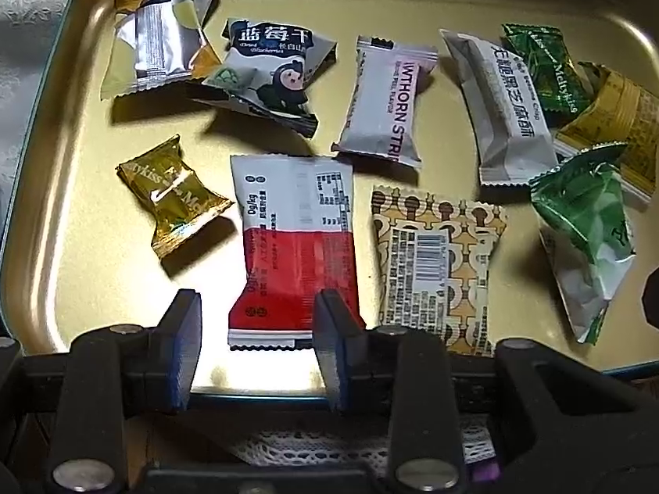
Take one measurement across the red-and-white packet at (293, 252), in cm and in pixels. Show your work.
Actual size ≈ 4.1 cm
Edge pixels: (243, 252), (355, 252)
Size in the image = 355 - 243 = 112 px
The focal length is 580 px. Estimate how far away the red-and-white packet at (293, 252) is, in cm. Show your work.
Depth = focal length * actual size / size in the image = 580 * 4.1 / 112 = 21.2 cm
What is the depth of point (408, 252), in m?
0.199
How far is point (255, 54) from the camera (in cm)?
23.0
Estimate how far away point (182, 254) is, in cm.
21.8
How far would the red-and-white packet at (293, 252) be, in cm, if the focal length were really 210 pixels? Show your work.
Depth = focal length * actual size / size in the image = 210 * 4.1 / 112 = 7.7 cm
